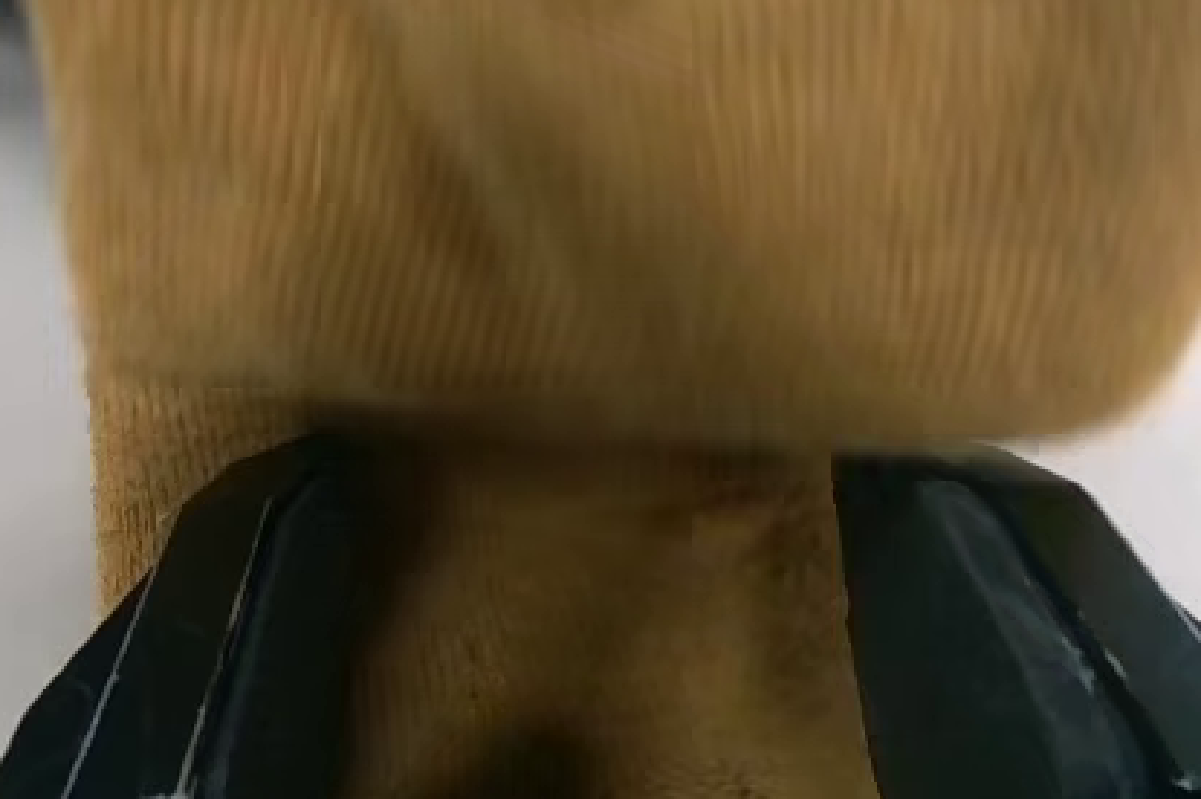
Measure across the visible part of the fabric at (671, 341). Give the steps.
True size ≈ 7.0 cm
Endpoints: (85, 341), (1182, 341)
Apparent size = 1182 - 85 = 1097 px
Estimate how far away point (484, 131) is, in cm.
6.1
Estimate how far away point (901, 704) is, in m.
0.08
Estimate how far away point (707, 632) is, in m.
0.10
